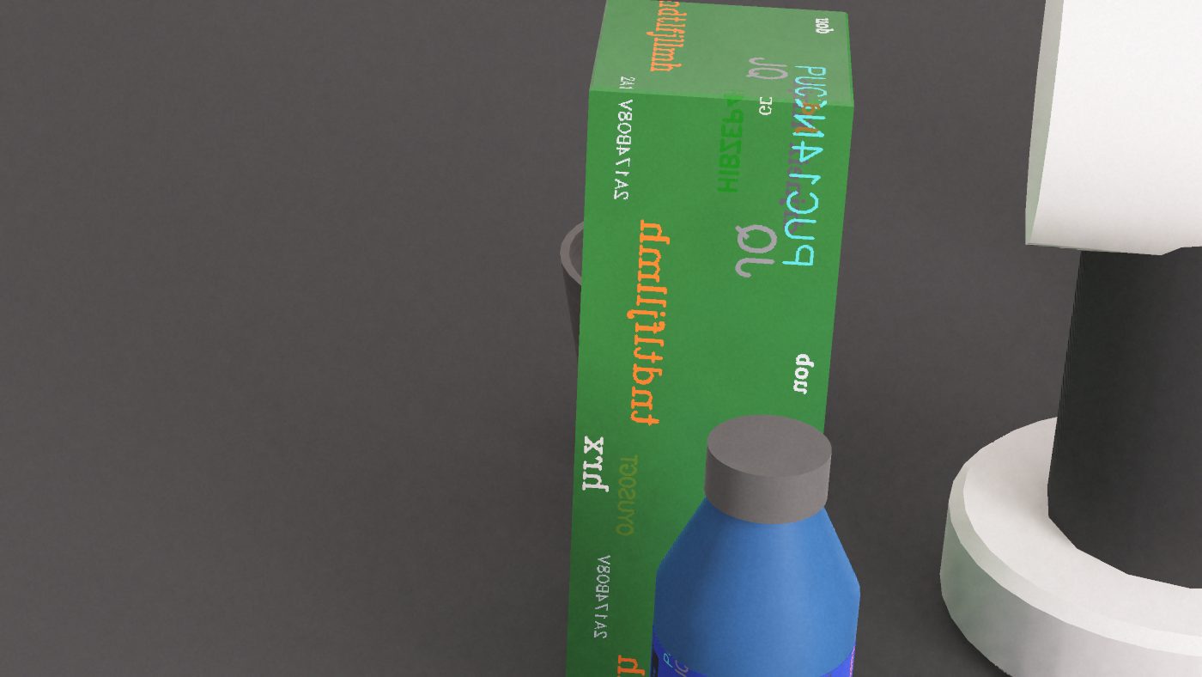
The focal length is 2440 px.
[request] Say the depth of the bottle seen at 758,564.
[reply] Around 58.3 centimetres
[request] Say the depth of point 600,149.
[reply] Around 62.7 centimetres
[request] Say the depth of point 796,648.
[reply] Around 58.6 centimetres
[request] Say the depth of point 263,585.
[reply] Around 75.9 centimetres
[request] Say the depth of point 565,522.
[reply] Around 79.9 centimetres
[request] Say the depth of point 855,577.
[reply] Around 60.5 centimetres
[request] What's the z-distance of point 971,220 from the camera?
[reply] Around 102.6 centimetres
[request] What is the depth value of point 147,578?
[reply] Around 76.0 centimetres
